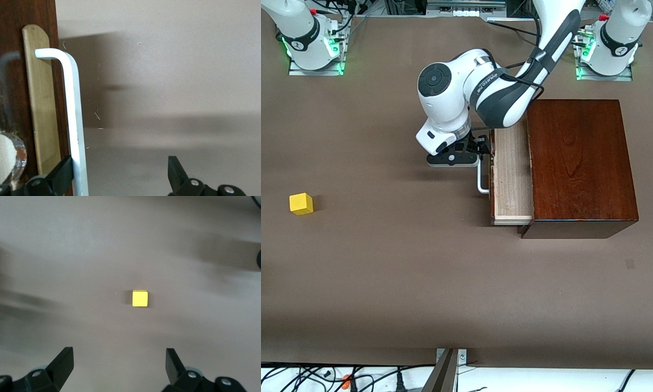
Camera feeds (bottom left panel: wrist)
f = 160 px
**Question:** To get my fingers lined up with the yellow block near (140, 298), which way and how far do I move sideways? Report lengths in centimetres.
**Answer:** Right: 4.2 cm

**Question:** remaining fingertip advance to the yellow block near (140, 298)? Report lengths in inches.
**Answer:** Around 14.1 in

